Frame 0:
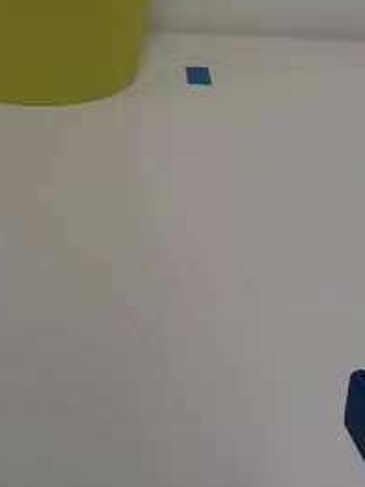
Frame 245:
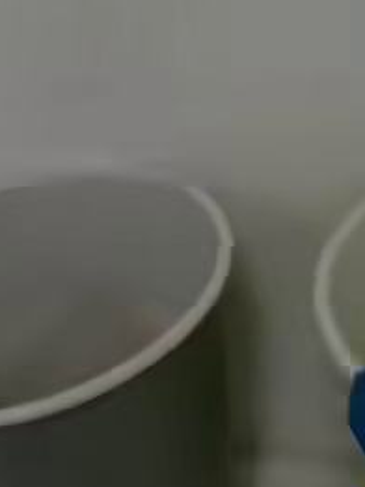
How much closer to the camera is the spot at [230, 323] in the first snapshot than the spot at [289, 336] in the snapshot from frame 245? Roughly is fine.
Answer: 13 centimetres
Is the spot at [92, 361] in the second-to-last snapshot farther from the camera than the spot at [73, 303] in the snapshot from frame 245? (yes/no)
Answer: no
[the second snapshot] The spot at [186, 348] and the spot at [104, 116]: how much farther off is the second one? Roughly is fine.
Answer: 10 centimetres
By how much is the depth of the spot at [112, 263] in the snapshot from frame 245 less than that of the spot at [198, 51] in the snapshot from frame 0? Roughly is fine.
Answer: 19 centimetres
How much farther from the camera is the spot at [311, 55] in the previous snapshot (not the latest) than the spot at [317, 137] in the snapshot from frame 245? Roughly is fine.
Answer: 26 centimetres
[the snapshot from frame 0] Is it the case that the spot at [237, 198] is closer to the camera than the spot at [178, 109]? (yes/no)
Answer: yes
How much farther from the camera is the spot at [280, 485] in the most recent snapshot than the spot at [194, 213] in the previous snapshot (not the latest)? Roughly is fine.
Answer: 9 centimetres
